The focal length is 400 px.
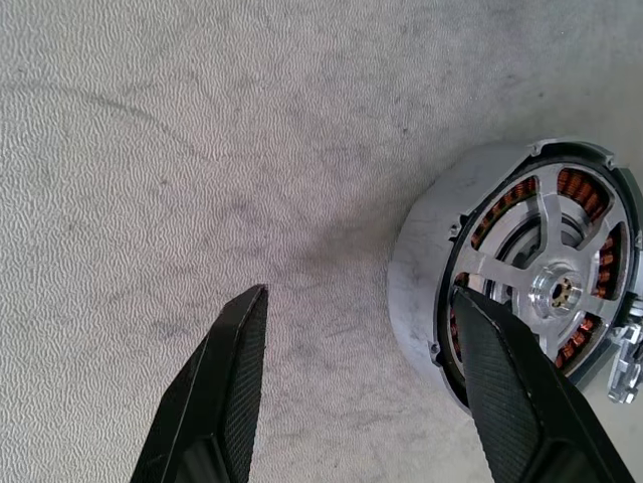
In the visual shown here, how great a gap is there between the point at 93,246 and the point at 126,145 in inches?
1.07

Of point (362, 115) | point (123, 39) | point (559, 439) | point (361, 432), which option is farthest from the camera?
point (361, 432)

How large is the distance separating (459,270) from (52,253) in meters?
0.11

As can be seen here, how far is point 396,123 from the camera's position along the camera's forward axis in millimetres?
127

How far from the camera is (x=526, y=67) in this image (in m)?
0.14

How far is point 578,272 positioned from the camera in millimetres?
135

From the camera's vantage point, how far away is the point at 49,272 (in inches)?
3.90

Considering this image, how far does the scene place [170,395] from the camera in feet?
0.23

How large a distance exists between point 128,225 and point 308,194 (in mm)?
51

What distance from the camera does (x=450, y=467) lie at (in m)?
0.17

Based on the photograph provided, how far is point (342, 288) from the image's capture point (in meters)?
0.13

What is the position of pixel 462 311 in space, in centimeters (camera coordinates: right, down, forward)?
(3.6, 1.7, 9.7)

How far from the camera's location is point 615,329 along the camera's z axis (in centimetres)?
15.4

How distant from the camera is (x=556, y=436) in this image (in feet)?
0.20

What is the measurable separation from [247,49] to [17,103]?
5.6 centimetres

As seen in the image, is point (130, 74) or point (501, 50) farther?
point (501, 50)

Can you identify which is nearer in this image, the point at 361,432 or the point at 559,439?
the point at 559,439

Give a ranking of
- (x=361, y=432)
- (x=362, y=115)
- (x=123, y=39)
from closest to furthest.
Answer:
1. (x=123, y=39)
2. (x=362, y=115)
3. (x=361, y=432)

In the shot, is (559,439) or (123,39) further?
(123,39)

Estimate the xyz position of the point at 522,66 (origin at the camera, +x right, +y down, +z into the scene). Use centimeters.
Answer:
(7.6, -6.3, 14.3)

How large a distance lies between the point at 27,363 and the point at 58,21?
84 mm

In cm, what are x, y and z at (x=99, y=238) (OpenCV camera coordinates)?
(-5.6, 0.0, 10.2)

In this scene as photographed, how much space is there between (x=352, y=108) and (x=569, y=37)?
99mm
